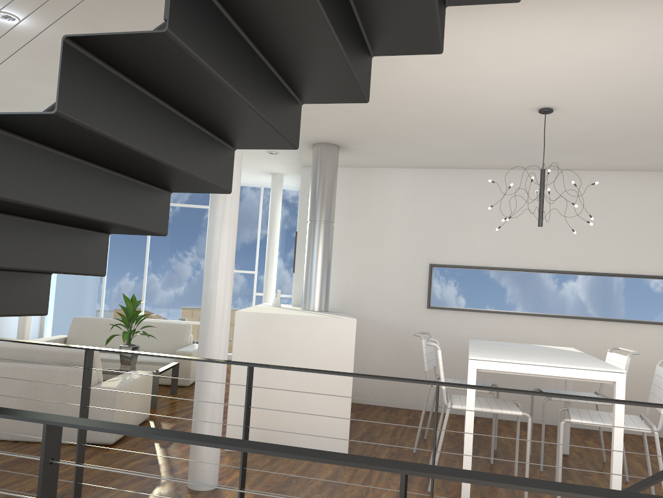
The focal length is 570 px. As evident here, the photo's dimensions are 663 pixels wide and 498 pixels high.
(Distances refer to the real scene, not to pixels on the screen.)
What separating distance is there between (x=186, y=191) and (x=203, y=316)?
0.89m

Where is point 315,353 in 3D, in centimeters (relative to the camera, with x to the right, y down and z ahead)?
(-10, 55, 353)

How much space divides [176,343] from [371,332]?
214 centimetres

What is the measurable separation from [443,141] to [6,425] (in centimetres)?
349

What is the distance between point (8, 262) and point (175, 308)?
6.29 m

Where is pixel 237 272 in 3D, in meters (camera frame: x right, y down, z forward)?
(-1.31, 0.12, 7.95)

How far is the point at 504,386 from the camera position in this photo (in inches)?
197

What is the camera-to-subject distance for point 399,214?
5.33 metres

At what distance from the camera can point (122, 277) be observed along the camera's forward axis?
7.88 meters

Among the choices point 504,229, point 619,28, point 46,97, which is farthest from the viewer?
point 504,229

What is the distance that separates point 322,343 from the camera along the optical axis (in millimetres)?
3538

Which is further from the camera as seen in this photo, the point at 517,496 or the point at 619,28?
the point at 517,496

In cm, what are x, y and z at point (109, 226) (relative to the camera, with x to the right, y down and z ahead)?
(-74, -12, 191)

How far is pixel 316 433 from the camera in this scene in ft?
11.5

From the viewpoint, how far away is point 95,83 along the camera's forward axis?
1330mm

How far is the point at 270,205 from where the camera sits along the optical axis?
6980mm

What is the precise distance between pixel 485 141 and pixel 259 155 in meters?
2.64

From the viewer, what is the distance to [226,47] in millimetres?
1436

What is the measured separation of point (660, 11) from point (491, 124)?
5.23 ft

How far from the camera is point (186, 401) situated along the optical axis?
488 centimetres

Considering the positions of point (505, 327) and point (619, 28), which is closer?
point (619, 28)

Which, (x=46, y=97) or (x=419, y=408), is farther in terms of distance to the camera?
(x=419, y=408)

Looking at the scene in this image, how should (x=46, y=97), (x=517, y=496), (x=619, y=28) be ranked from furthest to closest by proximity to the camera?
(x=46, y=97) > (x=517, y=496) > (x=619, y=28)
